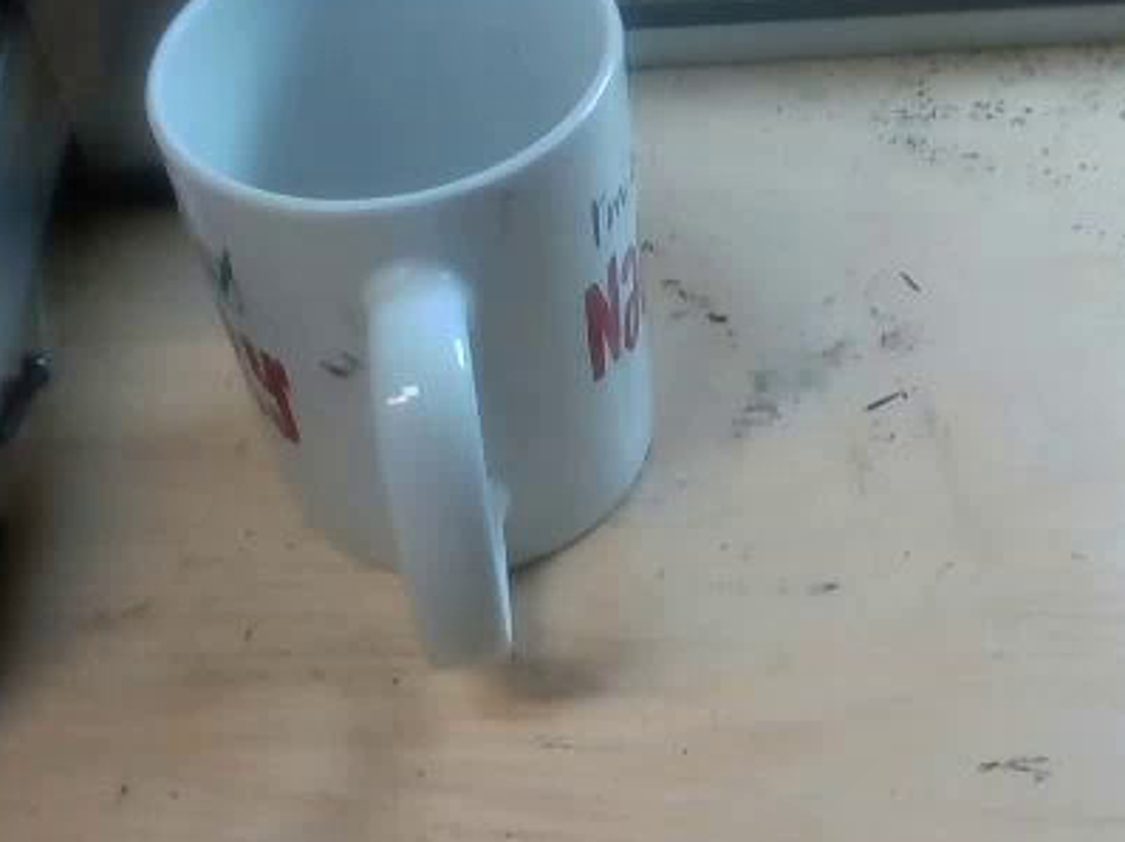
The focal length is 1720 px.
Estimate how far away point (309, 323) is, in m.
0.29
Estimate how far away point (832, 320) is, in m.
0.38
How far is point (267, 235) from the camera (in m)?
0.28
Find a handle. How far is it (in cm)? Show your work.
Pixel: (445, 504)
Endpoints: (401, 264), (472, 659)
Span in the image = √((472 - 401)² + (659 - 264)²) = 401 px
True span ≈ 6.7 cm
Distance = focal length × true span / span in the image = 1720 × 6.7 / 401 = 28.7 cm
